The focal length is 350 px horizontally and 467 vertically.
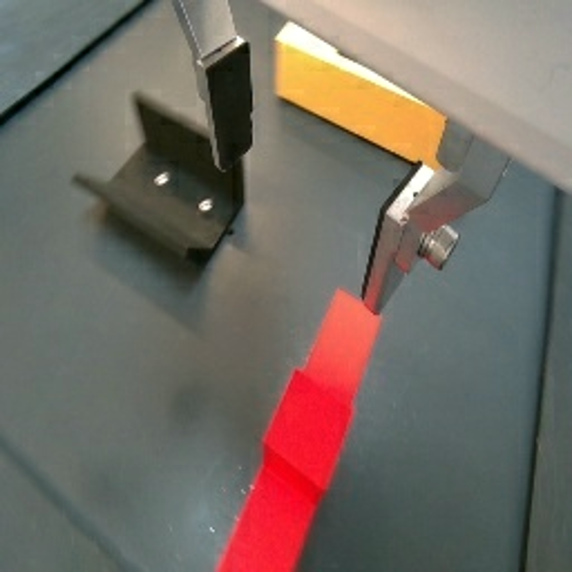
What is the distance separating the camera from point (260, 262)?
30.9 cm

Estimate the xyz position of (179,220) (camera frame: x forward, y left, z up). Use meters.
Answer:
(0.318, 0.091, 0.045)

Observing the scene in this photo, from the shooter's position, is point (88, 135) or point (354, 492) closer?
point (354, 492)

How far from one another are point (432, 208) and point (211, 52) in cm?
10.3

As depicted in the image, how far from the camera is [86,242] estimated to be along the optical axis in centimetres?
31.1

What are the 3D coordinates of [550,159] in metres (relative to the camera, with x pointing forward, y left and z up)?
(0.058, -0.045, 0.016)

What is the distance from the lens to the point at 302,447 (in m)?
0.149

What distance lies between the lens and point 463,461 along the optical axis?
0.246 metres

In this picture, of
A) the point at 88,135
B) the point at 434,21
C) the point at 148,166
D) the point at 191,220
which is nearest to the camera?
the point at 434,21

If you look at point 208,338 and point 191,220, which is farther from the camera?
point 191,220

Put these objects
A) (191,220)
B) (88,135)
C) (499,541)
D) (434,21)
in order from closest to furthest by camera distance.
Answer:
(434,21), (499,541), (191,220), (88,135)

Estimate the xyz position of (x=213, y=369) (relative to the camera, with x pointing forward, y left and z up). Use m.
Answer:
(0.267, 0.051, -0.048)

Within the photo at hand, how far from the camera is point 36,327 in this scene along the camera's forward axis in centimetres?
27.6

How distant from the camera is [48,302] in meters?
0.285

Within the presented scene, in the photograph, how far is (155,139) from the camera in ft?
1.117

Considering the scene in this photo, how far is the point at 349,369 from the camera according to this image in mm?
199

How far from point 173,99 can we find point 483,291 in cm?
35.5

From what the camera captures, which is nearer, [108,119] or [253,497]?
[253,497]

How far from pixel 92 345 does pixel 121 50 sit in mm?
307

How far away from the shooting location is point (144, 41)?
443 mm

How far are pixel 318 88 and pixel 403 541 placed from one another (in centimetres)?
32.1

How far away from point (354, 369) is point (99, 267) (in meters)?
0.229

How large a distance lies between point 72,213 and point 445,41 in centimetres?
34.6
